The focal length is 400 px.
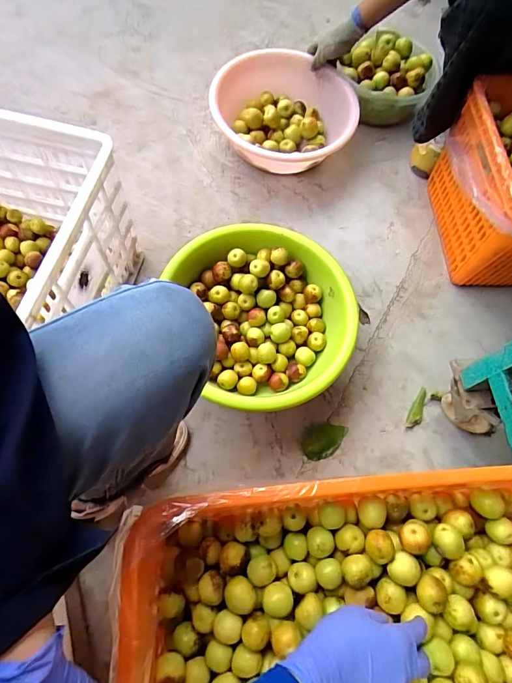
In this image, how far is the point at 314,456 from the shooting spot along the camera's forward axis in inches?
28.53

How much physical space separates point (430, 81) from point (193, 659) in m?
1.300

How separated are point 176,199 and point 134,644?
2.734 feet

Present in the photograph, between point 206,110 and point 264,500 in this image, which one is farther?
point 206,110

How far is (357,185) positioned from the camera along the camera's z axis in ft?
3.314

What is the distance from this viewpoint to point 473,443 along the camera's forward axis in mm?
761

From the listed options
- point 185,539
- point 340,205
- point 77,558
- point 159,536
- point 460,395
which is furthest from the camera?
point 340,205

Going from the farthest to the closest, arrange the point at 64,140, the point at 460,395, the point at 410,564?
the point at 460,395
the point at 64,140
the point at 410,564

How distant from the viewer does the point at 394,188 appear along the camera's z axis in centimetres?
100.1

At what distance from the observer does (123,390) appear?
1.010 ft

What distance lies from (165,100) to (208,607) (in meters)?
1.136

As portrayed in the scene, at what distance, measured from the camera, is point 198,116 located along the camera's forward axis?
3.348 ft

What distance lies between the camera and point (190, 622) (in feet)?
1.581

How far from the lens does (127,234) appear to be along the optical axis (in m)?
0.760

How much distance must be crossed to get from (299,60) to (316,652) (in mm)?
1208

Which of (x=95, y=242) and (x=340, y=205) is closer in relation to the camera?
(x=95, y=242)

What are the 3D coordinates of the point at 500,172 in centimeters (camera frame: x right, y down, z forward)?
(43.6, -30.1, 70.4)

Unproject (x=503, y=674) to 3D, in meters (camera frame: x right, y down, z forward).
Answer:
(0.278, 0.372, 0.443)

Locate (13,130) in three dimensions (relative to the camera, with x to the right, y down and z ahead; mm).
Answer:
(-384, -333, 626)

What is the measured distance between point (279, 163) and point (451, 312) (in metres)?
0.514

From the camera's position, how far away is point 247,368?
715mm

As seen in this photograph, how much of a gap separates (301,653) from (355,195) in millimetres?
932
